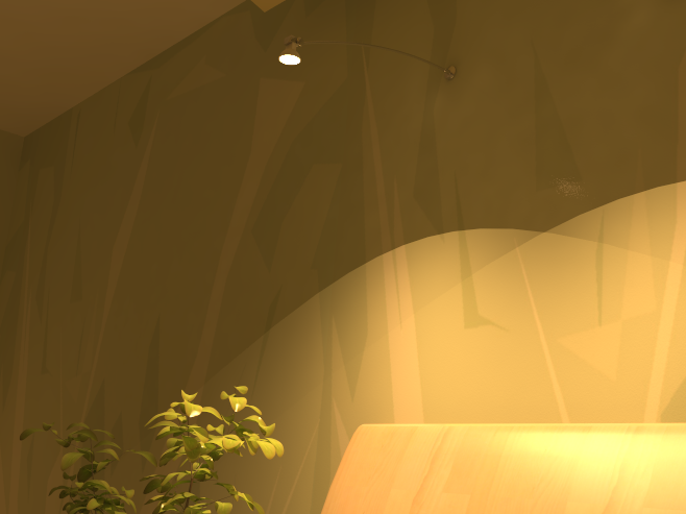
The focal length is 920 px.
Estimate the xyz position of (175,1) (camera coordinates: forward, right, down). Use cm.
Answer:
(334, -60, -92)

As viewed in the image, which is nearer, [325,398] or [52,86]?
[325,398]

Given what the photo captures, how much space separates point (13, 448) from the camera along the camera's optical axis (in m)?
3.97

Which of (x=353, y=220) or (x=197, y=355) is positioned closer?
(x=353, y=220)

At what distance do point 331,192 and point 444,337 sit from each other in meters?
0.66

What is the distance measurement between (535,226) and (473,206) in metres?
0.20

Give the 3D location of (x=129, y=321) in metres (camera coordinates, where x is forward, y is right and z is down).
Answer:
(3.41, -0.80, 0.24)

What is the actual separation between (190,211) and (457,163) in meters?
1.26

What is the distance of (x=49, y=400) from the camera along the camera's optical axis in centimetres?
380

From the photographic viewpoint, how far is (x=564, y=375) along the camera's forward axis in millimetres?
1918

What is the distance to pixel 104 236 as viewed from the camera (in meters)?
3.75

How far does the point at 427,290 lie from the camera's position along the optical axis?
2.27 m

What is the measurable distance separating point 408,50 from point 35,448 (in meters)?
2.36

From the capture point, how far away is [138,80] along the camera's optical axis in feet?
12.6

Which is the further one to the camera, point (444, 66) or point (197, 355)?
point (197, 355)

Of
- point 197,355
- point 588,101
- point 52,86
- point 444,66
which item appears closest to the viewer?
point 588,101

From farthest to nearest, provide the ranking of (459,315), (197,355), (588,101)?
(197,355) > (459,315) > (588,101)

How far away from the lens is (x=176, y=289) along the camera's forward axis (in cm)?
320

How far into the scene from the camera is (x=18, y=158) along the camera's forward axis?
473 centimetres

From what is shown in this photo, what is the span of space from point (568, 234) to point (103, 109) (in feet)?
8.64

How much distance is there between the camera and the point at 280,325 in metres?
2.69

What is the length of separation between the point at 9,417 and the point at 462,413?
268 cm

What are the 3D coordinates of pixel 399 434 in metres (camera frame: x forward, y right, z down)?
(2.13, 0.13, 0.41)
